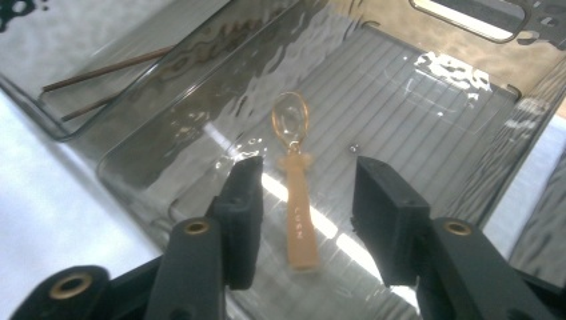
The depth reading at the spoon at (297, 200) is 0.20 metres.
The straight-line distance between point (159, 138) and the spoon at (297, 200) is 0.10 metres.
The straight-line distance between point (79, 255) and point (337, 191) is 0.19 metres.
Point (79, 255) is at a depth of 0.20 metres.
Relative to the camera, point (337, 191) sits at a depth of 0.21 metres.
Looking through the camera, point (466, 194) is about 0.17 metres away.
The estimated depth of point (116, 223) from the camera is 0.21 metres.
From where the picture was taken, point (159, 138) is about 0.16 metres away.
